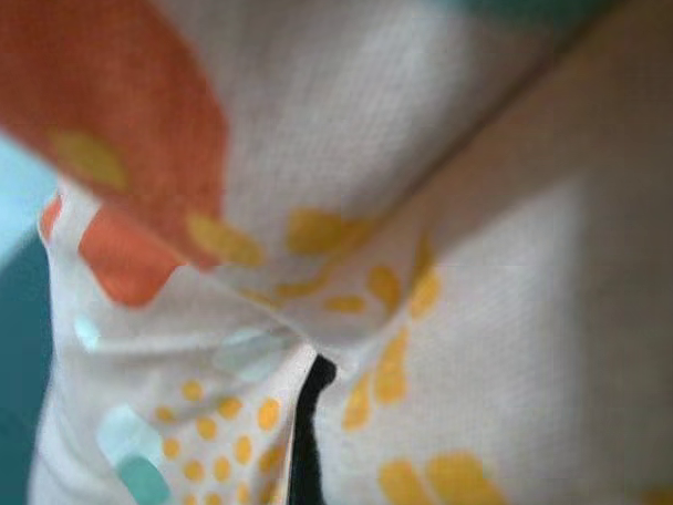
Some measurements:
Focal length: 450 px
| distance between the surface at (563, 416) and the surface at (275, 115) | 0.054 m |
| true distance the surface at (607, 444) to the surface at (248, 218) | 0.054 m |
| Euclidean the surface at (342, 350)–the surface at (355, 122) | 0.037 m |
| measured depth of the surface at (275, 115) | 0.061 m |
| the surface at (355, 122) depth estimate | 0.062 m |
